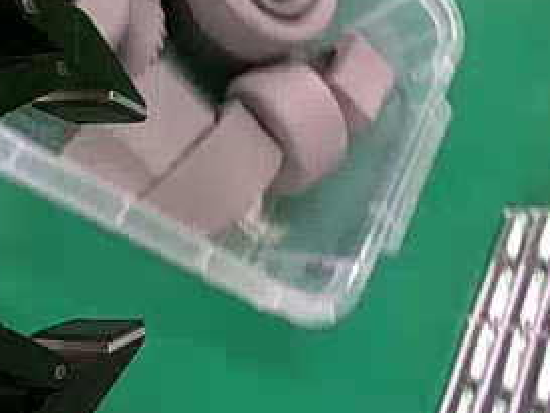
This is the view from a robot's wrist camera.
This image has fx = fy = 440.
How far is the bin wall near <206, 264> from the spot at <387, 53> (centimeters)? Answer in JSON.
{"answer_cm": 27.4}
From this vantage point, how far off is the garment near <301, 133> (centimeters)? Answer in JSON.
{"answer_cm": null}
